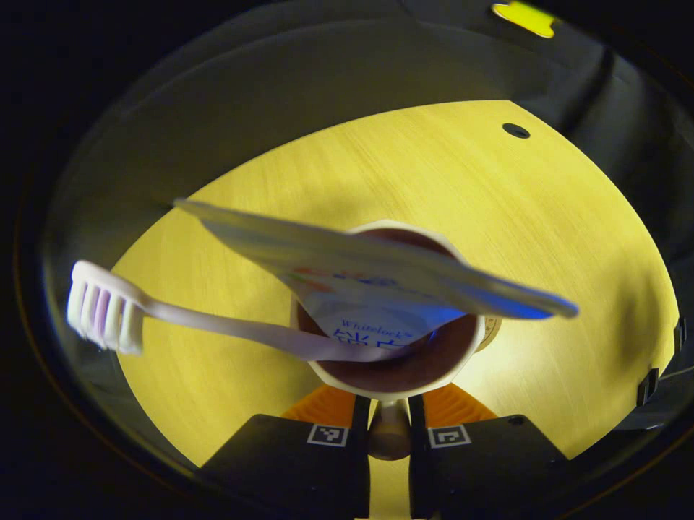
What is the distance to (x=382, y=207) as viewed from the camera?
0.255 metres

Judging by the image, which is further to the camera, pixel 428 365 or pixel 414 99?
pixel 414 99

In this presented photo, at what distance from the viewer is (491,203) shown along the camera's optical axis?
0.233 metres

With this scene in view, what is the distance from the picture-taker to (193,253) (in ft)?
0.949

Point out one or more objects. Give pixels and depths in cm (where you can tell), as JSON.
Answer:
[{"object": "white toothbrush", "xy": [103, 318]}, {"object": "toothpaste tube", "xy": [363, 260]}, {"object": "round cork coaster", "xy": [491, 328], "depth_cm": 17.9}, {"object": "cream cup", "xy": [392, 379], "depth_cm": 8.2}, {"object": "yellow wooden table", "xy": [450, 188], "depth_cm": 25.0}]

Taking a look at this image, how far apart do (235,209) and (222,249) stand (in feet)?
0.232

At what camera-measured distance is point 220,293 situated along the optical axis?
25.4cm

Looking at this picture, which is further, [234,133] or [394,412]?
[234,133]

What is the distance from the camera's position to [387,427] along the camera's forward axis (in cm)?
7.1

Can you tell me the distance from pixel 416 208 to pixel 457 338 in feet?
0.656

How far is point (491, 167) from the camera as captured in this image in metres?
0.252

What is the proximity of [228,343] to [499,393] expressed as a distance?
11.65 inches

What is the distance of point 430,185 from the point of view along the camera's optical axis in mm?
255

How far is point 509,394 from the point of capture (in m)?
0.148

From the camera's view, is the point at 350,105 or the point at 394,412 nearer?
the point at 394,412

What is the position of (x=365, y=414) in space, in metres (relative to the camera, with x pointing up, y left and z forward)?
(-0.073, -0.004, 0.077)

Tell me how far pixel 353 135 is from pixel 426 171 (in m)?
0.142

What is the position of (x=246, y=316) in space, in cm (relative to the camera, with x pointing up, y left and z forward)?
(-6.9, 11.5, 23.6)
